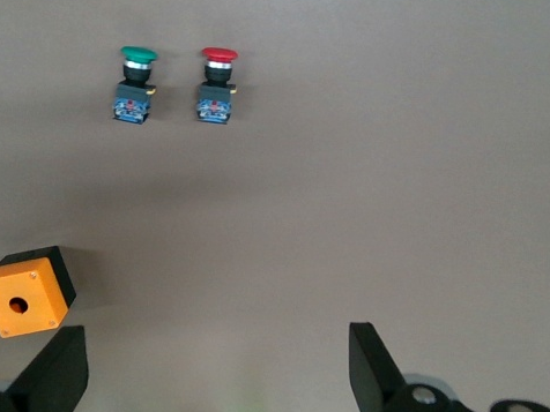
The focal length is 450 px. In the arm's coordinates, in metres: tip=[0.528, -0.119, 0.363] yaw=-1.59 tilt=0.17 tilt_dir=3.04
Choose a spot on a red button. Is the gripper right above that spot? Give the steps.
Red button: at (215, 54)
Spot straight below the gripper: (239, 130)
Gap right in the image ≈ -0.024 m
Gap up in the image ≈ 0.088 m
Image right, in the arm's axes = (cos(yaw), sin(yaw)) = (cos(-1.59), sin(-1.59)) = (-0.019, -1.000)
Image up, in the arm's axes = (-sin(yaw), cos(yaw)) = (1.000, -0.019)
Move = gap right × image right + gap up × image up = -0.024 × (-0.019, -1.000) + 0.088 × (1.000, -0.019) = (0.088, 0.022) m
New position = tip + move = (0.528, -0.119) + (0.088, 0.022) = (0.616, -0.097) m
Length of the move = √(0.088² + 0.022²) = 0.091 m
Lined up (within 0.02 m)? 0.091 ≥ 0.02, so no
